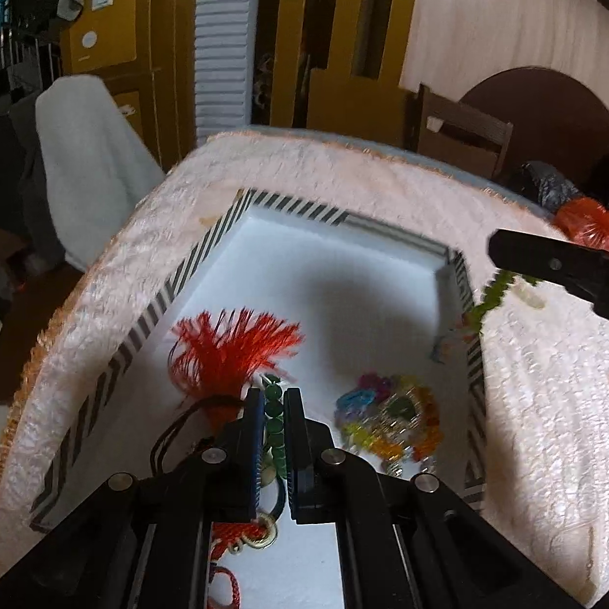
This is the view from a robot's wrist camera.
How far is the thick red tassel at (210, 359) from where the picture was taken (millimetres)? 199 mm
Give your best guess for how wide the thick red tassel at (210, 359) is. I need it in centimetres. 8.8 cm
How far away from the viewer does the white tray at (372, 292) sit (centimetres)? 25.5 cm
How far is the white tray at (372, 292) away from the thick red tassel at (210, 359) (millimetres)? 148 mm
